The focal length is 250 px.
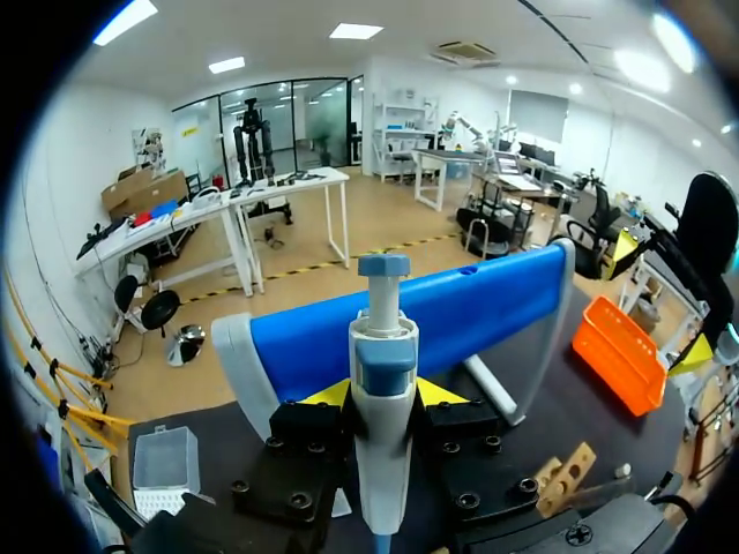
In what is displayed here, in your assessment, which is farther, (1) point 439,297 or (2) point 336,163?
(2) point 336,163

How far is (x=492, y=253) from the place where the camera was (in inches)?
50.64

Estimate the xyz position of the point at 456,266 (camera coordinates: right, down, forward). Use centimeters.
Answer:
(64.6, -19.4, 203.9)

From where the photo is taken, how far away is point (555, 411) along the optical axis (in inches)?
12.06

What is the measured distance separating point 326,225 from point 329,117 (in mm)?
3603

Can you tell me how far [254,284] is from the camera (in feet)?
5.887

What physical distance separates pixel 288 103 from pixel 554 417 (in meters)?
5.822

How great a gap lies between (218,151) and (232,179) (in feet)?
2.452

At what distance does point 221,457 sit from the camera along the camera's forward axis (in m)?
0.239

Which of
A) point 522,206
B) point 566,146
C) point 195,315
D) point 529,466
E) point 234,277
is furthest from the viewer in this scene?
point 566,146

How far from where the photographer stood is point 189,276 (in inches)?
63.01

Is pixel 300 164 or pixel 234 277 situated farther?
pixel 300 164

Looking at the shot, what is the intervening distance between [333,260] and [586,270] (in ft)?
6.404

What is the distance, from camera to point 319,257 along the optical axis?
82.45 inches

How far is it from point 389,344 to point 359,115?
605.0 cm

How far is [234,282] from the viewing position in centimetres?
181.5

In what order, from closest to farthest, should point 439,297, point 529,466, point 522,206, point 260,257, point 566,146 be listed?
point 439,297
point 529,466
point 260,257
point 522,206
point 566,146

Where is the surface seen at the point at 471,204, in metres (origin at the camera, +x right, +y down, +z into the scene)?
(1.046, -0.973, 2.598)

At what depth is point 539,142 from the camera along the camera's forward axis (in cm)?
393.1

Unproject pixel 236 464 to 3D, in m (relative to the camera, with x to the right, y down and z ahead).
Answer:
(-0.209, 0.254, 0.237)

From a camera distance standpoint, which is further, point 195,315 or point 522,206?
point 522,206

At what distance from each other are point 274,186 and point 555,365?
5.420ft

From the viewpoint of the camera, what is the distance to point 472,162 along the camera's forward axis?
2.624 meters
